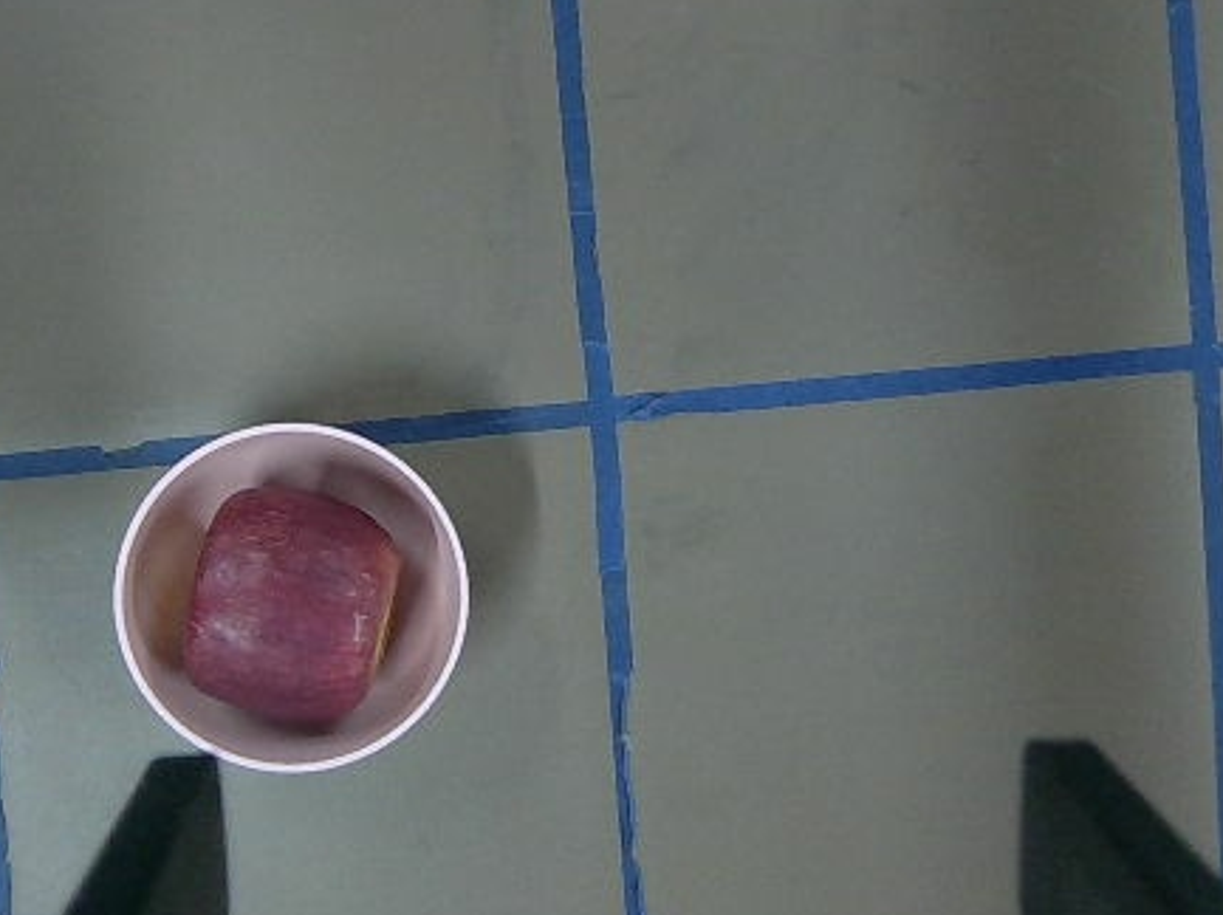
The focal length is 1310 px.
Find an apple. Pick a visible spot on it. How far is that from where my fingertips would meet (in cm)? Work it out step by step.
Where the fingertips would meet: pixel (614, 779), depth ≈ 16.0 cm
Apple: pixel (295, 585), depth ≈ 44.6 cm
Forward = object depth − fingertip depth = 44.6 − 16.0 = 28.6 cm
Right of the fingertips ≈ -8.7 cm
Down from the fingertips ≈ 3.7 cm
Distance = √(forward² + right² + down²) = √(28.6² + (-8.7)² + 3.7²) = 30.1 cm
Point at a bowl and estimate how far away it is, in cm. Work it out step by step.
Position in the image: (320, 458)
Opposite edges: (114, 598), (467, 598)
Size in the image = 467 − 114 = 353 px
Actual size ≈ 12.0 cm
Distance from the camera = focal length × actual size ÷ size in the image = 1310 × 12.0 ÷ 353 = 44.5 cm
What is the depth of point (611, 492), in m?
0.507
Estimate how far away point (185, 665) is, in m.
0.457
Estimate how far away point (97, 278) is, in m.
0.499
